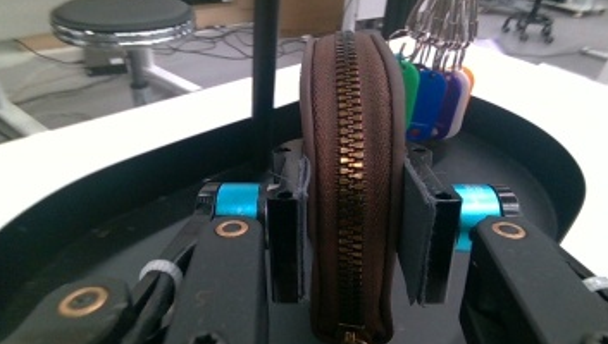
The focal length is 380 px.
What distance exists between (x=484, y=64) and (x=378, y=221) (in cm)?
38.9

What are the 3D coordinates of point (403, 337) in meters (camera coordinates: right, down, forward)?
(0.038, 0.063, 0.141)

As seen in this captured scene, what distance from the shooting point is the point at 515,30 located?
299.2cm

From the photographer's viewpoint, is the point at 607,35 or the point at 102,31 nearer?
the point at 102,31

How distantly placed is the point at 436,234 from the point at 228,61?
2127 mm

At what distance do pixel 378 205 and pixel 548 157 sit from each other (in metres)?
0.178

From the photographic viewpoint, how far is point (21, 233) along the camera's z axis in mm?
139

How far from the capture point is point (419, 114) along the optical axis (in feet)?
0.739

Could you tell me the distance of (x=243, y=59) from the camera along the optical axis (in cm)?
210.9

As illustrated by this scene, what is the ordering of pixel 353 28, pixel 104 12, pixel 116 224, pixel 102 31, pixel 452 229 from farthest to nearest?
1. pixel 353 28
2. pixel 104 12
3. pixel 102 31
4. pixel 116 224
5. pixel 452 229

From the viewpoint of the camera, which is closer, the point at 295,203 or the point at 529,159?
the point at 295,203

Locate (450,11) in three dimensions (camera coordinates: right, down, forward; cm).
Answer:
(7.9, -8.7, 19.8)

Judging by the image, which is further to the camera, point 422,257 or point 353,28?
point 353,28

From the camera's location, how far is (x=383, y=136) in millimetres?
90

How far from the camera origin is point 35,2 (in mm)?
1310

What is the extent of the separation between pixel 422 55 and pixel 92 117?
157.9cm

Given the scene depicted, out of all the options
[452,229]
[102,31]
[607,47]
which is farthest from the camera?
[607,47]

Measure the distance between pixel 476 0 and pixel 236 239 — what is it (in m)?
0.199

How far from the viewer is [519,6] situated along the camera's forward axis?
3.222m

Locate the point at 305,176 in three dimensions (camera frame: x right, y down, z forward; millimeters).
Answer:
(0, 1, 89)

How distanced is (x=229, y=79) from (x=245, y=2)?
94.0 centimetres

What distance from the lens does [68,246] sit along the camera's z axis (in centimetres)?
15.7

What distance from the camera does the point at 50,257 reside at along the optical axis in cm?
15.1
